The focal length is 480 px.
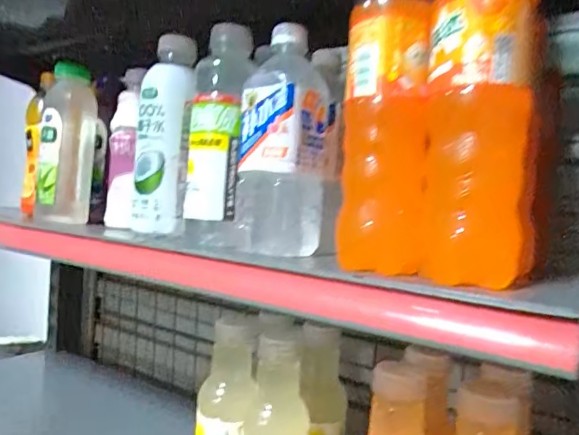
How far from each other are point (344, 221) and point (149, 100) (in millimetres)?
266

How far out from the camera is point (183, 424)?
2.152ft

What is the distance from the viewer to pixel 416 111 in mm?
310

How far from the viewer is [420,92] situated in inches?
12.55

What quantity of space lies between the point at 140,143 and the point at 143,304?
51.1 centimetres

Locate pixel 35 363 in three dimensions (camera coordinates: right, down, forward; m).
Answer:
(-0.464, 0.266, 0.870)

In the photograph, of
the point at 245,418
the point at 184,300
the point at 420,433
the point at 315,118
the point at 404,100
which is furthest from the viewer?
the point at 184,300

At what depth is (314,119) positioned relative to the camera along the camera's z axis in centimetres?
40.3

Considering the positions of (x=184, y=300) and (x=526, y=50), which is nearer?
(x=526, y=50)

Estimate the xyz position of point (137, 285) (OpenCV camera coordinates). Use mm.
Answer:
(-294, 131, 924)

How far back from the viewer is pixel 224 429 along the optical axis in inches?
18.19

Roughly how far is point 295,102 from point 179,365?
0.65m

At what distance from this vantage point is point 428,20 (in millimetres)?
312

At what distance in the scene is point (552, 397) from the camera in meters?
0.45

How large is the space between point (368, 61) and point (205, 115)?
0.567ft

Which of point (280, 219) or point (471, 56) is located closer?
point (471, 56)

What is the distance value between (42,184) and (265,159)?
14.17 inches

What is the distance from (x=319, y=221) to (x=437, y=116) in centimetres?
16.0

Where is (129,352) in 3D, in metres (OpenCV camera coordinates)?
(-0.320, 0.270, 0.951)

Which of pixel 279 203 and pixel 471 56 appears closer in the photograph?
pixel 471 56

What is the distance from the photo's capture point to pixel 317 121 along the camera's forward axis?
1.333 feet

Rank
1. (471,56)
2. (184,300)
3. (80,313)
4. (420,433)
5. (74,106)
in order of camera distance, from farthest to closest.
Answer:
(80,313), (184,300), (74,106), (420,433), (471,56)

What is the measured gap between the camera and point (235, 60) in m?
0.44
